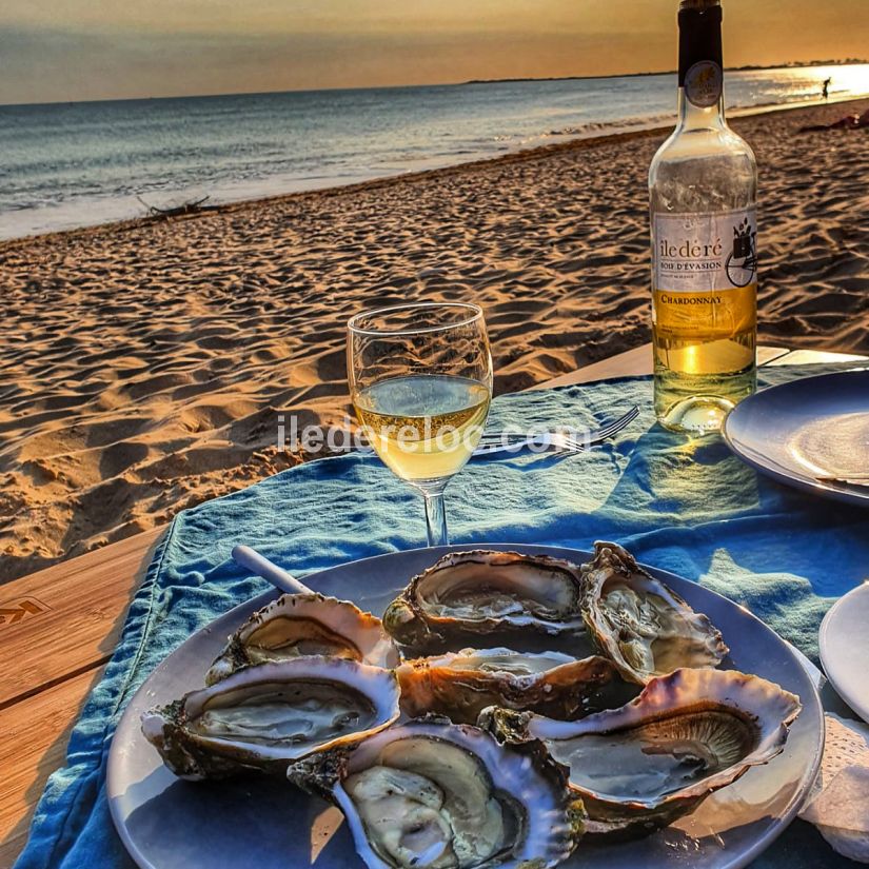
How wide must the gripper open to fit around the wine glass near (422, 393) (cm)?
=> about 7.1 cm
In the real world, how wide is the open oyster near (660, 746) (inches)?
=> about 2.1 in
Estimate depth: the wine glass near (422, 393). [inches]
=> about 27.7 in
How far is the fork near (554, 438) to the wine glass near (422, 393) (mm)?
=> about 201 mm
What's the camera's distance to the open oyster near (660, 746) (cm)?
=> about 53.7 cm
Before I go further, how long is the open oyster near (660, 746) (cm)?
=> about 11.4 cm
